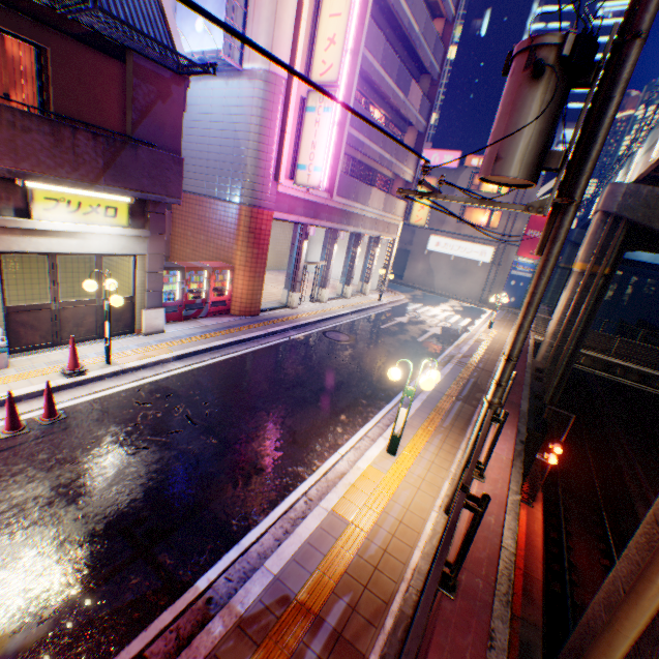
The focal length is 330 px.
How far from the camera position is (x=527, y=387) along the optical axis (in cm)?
1227

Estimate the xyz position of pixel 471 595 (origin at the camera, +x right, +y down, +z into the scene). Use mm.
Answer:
(1579, 2962, 3685)

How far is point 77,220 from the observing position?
815 cm

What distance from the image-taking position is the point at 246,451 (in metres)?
6.89

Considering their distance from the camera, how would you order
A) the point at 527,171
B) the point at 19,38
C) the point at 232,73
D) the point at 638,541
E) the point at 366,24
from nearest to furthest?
the point at 638,541
the point at 527,171
the point at 19,38
the point at 232,73
the point at 366,24

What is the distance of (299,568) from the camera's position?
182 inches

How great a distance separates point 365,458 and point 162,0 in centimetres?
1199

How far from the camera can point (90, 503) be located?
5150 millimetres

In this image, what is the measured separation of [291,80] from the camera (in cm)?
1188

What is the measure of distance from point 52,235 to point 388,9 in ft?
62.2

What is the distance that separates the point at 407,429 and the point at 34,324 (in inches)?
383

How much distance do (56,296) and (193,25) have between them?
10.4 meters

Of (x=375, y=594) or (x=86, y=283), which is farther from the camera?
(x=86, y=283)

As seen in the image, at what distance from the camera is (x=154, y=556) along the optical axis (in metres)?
4.60

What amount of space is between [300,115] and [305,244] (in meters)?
5.34

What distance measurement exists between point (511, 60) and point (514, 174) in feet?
5.08

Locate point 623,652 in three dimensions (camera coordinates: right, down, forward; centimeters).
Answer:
(243, 267, 273)

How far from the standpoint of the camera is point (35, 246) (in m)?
7.64

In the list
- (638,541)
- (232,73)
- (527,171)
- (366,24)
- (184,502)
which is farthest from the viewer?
(366,24)

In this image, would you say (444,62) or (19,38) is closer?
(19,38)

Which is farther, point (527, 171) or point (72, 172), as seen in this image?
point (72, 172)

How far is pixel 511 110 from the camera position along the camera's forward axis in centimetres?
430

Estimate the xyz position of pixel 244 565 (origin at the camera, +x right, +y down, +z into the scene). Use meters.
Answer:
(-1.20, 3.35, 4.70)
